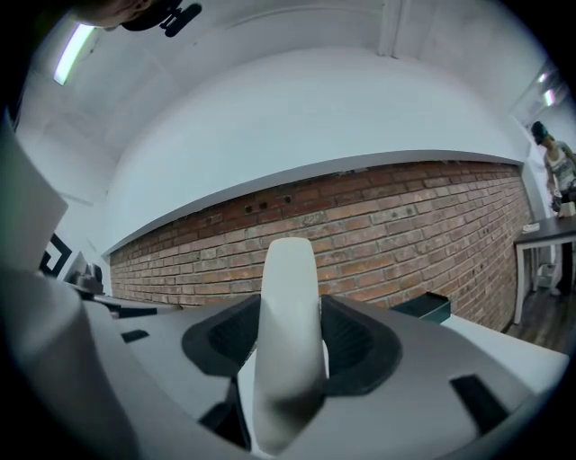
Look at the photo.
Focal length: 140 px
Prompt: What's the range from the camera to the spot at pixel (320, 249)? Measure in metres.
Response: The spot at pixel (320, 249) appears at a camera distance of 0.551 m.

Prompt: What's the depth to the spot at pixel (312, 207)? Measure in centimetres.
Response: The z-distance from the camera to the spot at pixel (312, 207) is 59.2 cm.

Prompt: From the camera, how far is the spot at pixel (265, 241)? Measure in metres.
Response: The spot at pixel (265, 241) has a depth from the camera of 0.599 m.

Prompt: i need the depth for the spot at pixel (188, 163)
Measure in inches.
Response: The camera sees the spot at pixel (188, 163) at a depth of 24.3 in.

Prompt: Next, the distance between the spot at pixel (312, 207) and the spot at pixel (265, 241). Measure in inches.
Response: The estimated distance from the spot at pixel (265, 241) to the spot at pixel (312, 207) is 10.1 in.

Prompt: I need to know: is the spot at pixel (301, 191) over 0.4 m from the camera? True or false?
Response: True.

